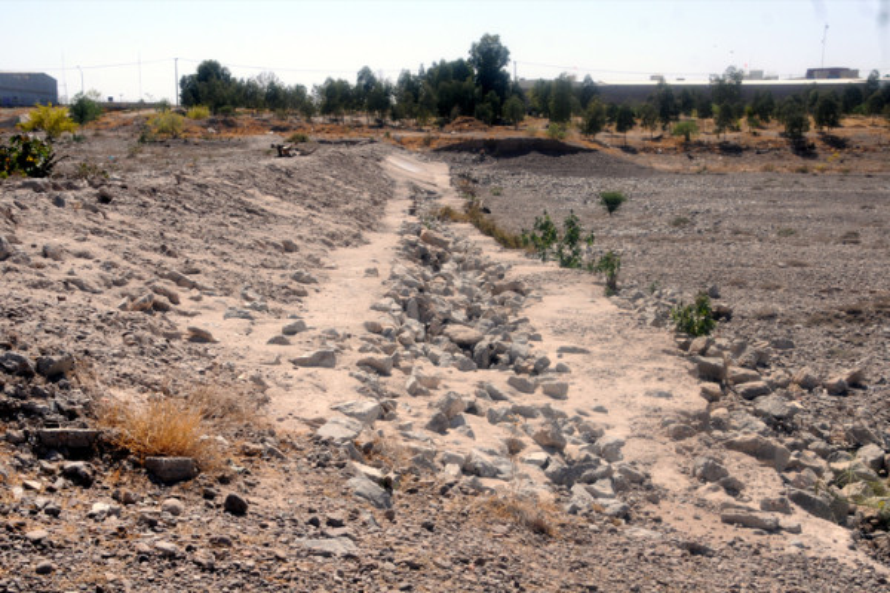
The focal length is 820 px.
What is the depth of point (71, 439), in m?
4.801
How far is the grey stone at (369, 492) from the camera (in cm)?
524.6
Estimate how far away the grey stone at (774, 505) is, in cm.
673.8
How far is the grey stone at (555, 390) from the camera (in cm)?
907.0
